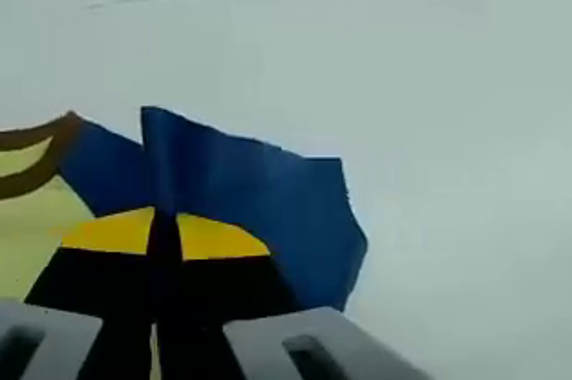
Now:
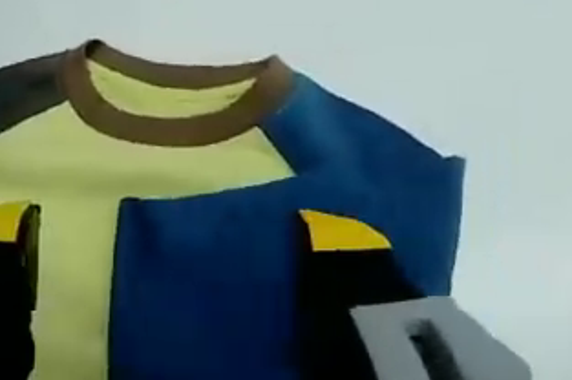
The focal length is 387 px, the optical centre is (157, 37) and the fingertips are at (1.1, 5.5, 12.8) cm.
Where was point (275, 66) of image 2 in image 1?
[68, 120]
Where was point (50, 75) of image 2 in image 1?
out of view
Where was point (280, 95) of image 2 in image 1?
[69, 145]
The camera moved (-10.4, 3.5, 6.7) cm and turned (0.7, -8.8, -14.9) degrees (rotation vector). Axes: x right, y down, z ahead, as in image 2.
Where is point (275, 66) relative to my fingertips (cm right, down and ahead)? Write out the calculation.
In image 1: (68, 120)
Lens distortion: small
Without the rotation = (68, 120) rotated by (-0.7, 8.8, 14.9) degrees = (110, 105)
Shift in x = 110 - 275 = -165 px
Pixels from centre = 110 - 157 = -47 px
Depth = (focal length × move right - pixels from centre × move ahead) / shift = (387 × (-10.4) - (-47) × 6.7) / (-165) = (-4024.8 - (-314.9)) / (-165) = -3709.9 / (-165) = 22.5 cm
Right of the camera ≈ 7.1 cm
Down from the camera ≈ 1.8 cm
Offset = (right, down, depth) - fingertips = (7.1, 1.8, 22.5) - (1.1, 5.5, 12.8) = (6.0, -3.7, 9.7) cm
Between the fingers? no
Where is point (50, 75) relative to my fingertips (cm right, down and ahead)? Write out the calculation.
In image 1: out of view, so can't triangulate
Estimated depth ≈ 25.5 cm
Right of the camera ≈ -7.3 cm
Down from the camera ≈ 2.6 cm
Offset = (right, down, depth) - fingertips = (-7.3, 2.6, 25.5) - (1.1, 5.5, 12.8) = (-8.4, -2.9, 12.7) cm
Between the fingers? no
